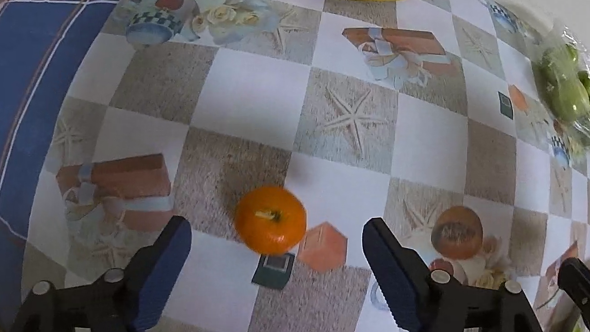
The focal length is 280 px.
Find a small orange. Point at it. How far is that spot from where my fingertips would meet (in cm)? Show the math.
Where the fingertips would meet: pixel (273, 216), depth ≈ 13.1 cm
Small orange: pixel (270, 218), depth ≈ 13.3 cm
Ahead = object depth - fingertip depth = 13.3 - 13.1 = 0.2 cm
Right of the fingertips ≈ -0.2 cm
Down from the fingertips ≈ 0.2 cm
Total distance = sqrt(ahead^2 + right^2 + down^2) = sqrt(0.2^2 + (-0.2)^2 + 0.2^2) = 0.3 cm
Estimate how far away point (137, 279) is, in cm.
6.9
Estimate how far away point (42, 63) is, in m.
0.184
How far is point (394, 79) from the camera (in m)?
0.189
